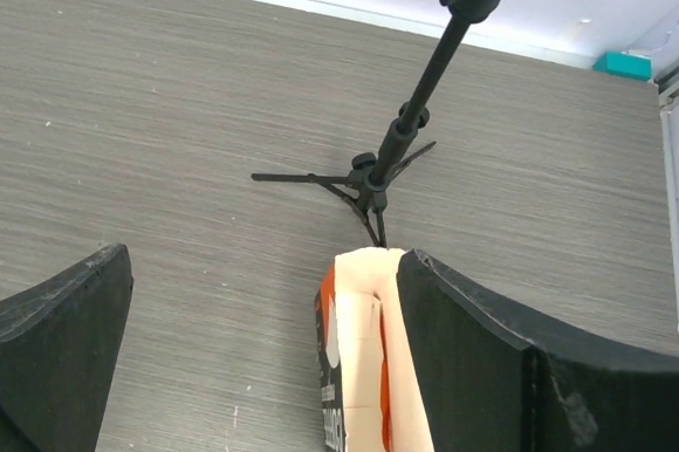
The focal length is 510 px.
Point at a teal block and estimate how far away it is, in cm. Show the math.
Location: (628, 63)
Edges: (598, 59), (653, 71)
Size in pixels = √((653 - 598)² + (71 - 59)²) = 56 px
Real size ≈ 6.0 cm
Depth = focal length × real size / size in pixels = 510 × 6.0 / 56 = 54.6 cm
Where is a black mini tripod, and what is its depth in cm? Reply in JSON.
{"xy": [386, 164], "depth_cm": 38.6}
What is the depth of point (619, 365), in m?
0.062
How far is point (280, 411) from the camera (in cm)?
42.0
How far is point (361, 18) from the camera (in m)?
0.584
